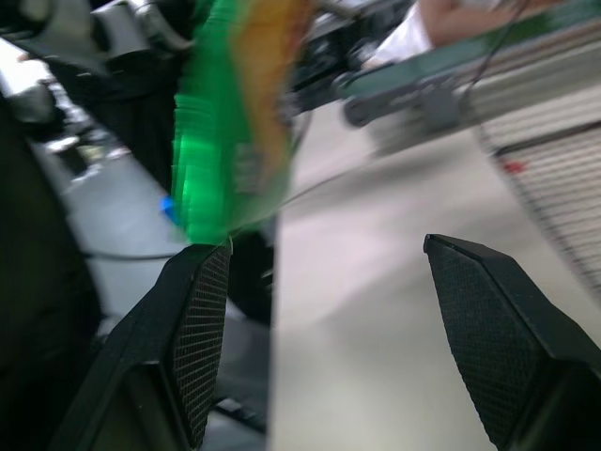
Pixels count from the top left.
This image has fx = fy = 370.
Question: Find the depth of the spot at [562, 325].
Answer: The camera is separated from the spot at [562, 325] by 6.0 centimetres.

Question: Tell me how far into the scene the spot at [178, 271] sits, measured from the camera.
Answer: Relative to the camera, the spot at [178, 271] sits at a depth of 7.5 centimetres.

Question: Is the spot at [358, 191] less than 21 centimetres from the camera?
Answer: no

Question: If you measured from the camera, would the spot at [516, 338] or the spot at [284, 234] be closer?
Answer: Of the spot at [516, 338] and the spot at [284, 234], the one in front from the camera's view is the spot at [516, 338].

Question: Would you say the spot at [515, 416] sits under 3 centimetres away from the camera?
Answer: no

Question: Estimate the camera's range to the spot at [207, 340].
Answer: The distance from the camera to the spot at [207, 340] is 7.6 centimetres.

Question: what is distance between the spot at [284, 234] and the spot at [207, 340]
Answer: The vector from the spot at [284, 234] to the spot at [207, 340] has a length of 33.7 centimetres.

